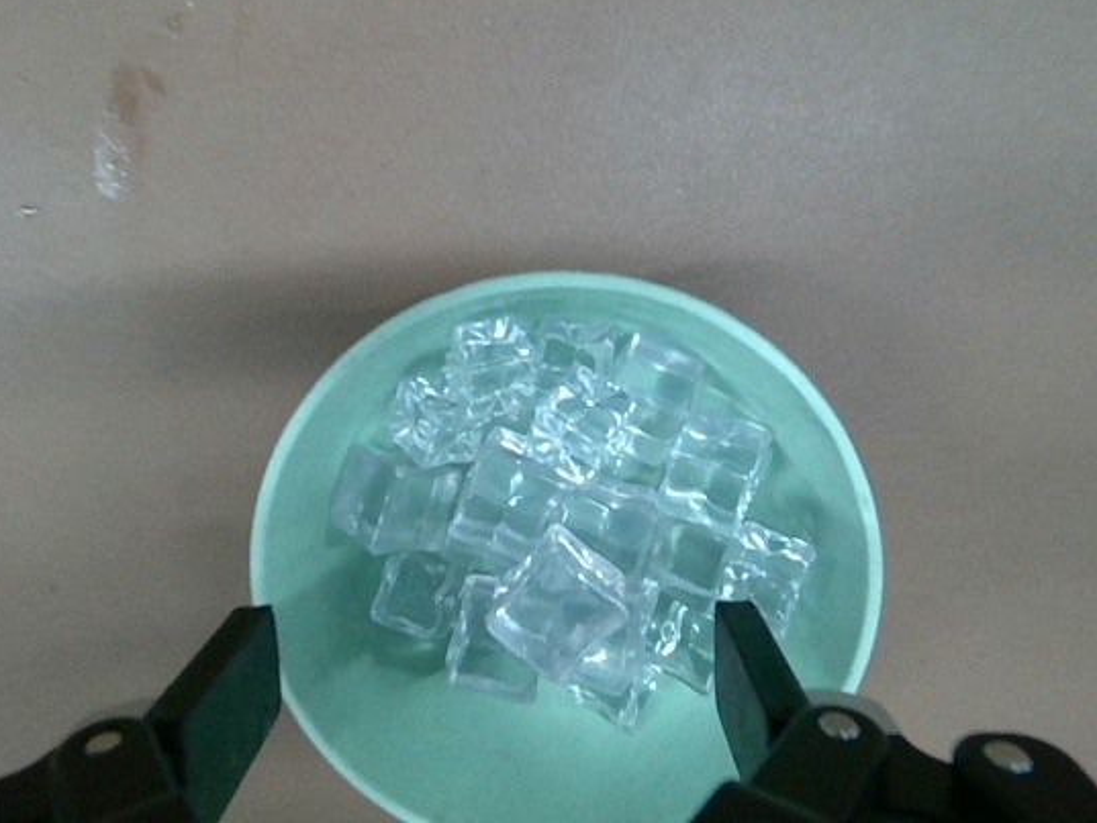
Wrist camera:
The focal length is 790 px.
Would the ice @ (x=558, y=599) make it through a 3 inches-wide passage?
Yes.

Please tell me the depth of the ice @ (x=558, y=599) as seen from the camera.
Approximately 19.9 centimeters.

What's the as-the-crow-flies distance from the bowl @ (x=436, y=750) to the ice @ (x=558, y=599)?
Approximately 4.7 centimeters.

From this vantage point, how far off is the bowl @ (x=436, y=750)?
Approximately 19.3 centimeters.

